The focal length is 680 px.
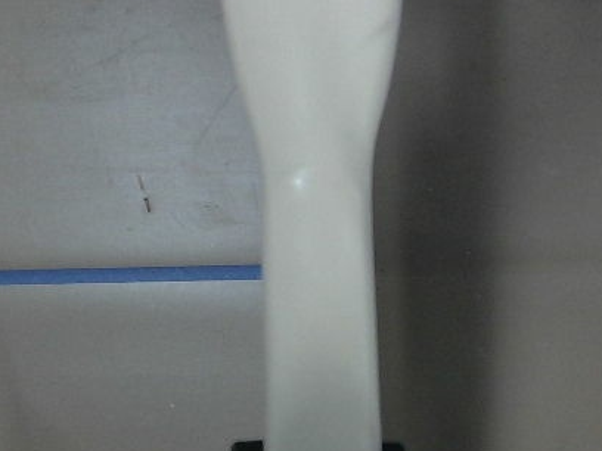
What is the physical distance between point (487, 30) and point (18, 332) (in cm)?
33.9

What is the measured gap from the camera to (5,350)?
441 mm

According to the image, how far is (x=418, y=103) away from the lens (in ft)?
1.27

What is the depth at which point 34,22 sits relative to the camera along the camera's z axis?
0.38 meters

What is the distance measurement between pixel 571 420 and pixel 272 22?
0.39 meters

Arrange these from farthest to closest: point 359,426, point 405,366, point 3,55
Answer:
point 405,366
point 3,55
point 359,426

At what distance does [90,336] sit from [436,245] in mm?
226

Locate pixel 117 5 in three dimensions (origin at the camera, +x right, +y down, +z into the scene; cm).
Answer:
(-10.1, -12.2, 37.6)

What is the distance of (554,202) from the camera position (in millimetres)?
400

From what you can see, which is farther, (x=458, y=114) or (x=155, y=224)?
(x=155, y=224)

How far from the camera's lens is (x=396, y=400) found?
0.44 m

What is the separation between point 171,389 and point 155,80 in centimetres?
19.9

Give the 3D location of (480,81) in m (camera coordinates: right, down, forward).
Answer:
(0.098, -0.079, 0.382)

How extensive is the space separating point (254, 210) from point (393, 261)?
0.09 m

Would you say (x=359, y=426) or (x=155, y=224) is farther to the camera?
(x=155, y=224)

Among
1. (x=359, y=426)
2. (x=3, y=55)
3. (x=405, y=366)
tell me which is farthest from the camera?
(x=405, y=366)

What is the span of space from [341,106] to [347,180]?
1.5cm

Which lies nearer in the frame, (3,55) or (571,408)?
(3,55)

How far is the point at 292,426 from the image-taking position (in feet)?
0.45

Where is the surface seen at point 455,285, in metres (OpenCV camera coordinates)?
(0.093, 0.036, 0.417)

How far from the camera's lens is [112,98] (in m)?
0.39

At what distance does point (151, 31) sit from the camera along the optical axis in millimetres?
380

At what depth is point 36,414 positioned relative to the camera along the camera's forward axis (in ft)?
1.49
